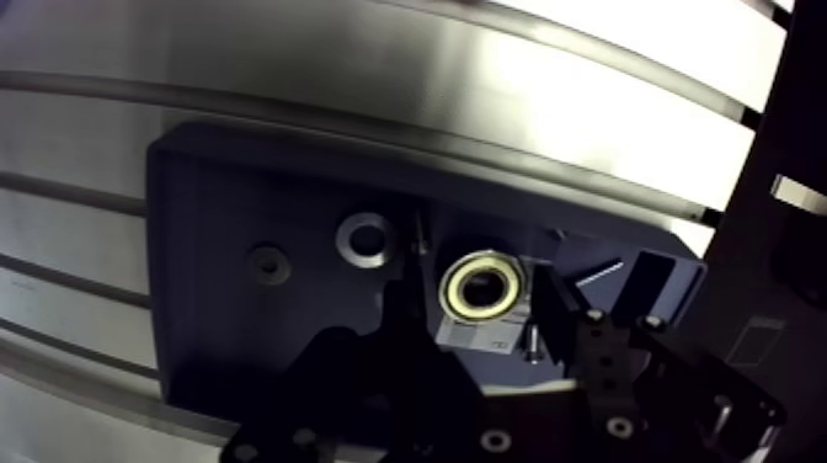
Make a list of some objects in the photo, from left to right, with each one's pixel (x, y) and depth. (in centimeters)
- dark blue tray: [224, 340]; 20.1 cm
- silver metal ring: [268, 265]; 18.2 cm
- silver metal ring: [355, 222]; 17.1 cm
- metal bolt: [422, 246]; 17.2 cm
- yellow ring bearing: [452, 301]; 17.7 cm

